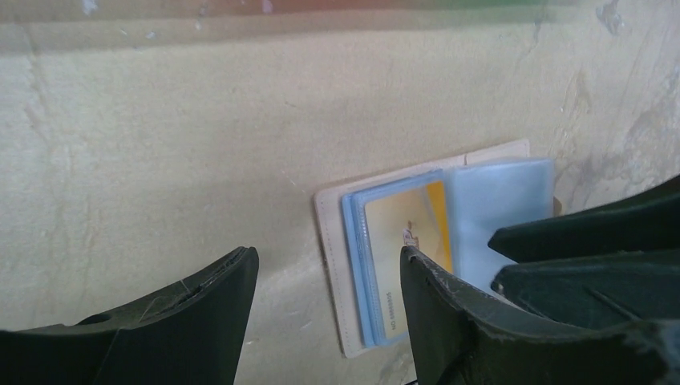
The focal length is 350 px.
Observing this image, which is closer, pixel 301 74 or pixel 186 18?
pixel 186 18

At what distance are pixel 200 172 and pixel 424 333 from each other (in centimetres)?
11.9

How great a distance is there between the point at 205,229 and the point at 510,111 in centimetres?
20.8

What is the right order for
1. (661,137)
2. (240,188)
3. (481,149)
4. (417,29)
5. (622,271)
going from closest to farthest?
(622,271) < (240,188) < (417,29) < (481,149) < (661,137)

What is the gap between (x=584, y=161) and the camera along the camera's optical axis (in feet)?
0.911

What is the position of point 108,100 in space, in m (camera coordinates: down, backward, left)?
(-0.039, -0.141, 0.098)

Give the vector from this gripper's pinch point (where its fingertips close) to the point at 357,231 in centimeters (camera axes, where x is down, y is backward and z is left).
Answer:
(-0.5, -4.2, -1.4)

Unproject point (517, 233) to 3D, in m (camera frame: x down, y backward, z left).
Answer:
(0.021, -0.186, -0.094)

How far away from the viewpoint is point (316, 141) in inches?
7.13

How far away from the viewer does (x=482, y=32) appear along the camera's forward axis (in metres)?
0.217

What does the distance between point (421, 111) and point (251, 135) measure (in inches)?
3.99

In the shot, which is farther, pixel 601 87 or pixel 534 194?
pixel 601 87

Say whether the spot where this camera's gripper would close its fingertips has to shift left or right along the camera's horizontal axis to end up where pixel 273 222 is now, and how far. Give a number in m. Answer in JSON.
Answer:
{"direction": "left", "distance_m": 0.029}

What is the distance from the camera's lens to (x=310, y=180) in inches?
7.20

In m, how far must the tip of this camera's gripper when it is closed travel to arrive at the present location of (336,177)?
0.054

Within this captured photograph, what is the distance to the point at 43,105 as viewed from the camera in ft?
0.436

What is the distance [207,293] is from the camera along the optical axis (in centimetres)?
9.3

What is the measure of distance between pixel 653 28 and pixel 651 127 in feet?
0.278

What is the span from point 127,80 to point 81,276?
85 mm

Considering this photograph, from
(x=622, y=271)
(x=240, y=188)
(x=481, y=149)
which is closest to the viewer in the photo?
(x=622, y=271)

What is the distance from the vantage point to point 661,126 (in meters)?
0.317

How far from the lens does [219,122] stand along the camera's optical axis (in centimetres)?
16.0

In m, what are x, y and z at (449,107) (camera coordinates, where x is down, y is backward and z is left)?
(-0.055, -0.214, -0.065)

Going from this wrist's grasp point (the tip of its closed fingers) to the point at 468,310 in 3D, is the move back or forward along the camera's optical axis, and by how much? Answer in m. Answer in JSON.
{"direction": "back", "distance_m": 0.070}

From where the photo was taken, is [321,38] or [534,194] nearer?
[321,38]

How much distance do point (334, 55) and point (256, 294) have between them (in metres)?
0.131

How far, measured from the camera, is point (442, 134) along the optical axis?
215 mm
